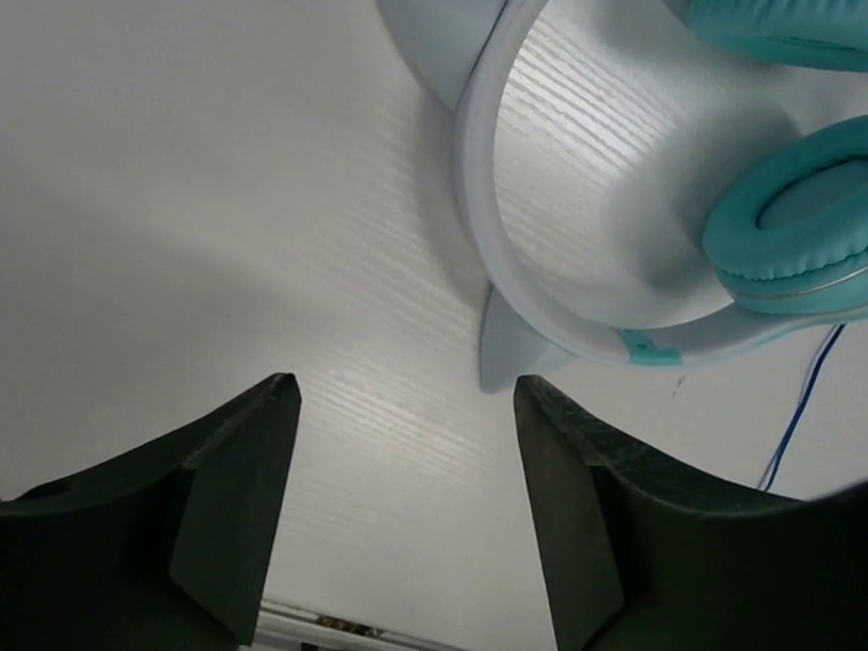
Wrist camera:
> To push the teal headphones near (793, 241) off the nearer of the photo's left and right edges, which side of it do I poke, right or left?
left
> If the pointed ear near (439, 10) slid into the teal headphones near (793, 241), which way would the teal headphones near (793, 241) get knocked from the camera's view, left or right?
right
